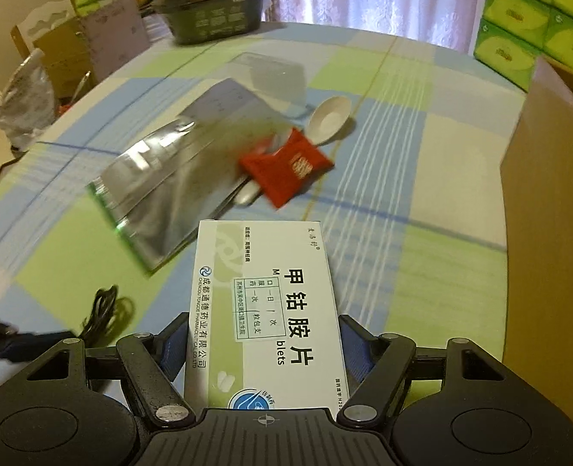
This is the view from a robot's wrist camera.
Question: Is pixel (x=89, y=306) in excess of 30 cm from the lens? Answer yes or no.
Answer: no

Question: Is distance camera to pixel (x=394, y=395) smaller than 20 cm? Answer yes or no.
Answer: yes

Question: What's the distance to pixel (x=203, y=89) from the camera position, in centimetres?
Answer: 36.8 cm

Question: Camera distance of pixel (x=20, y=208), in centimetres?
Answer: 26.4 cm

Question: Need the farther of pixel (x=268, y=39) and pixel (x=355, y=12) from the camera.
Answer: pixel (x=355, y=12)

Question: Give me the depth of pixel (x=343, y=300). Give it in centimetres.
Answer: 19.1 cm

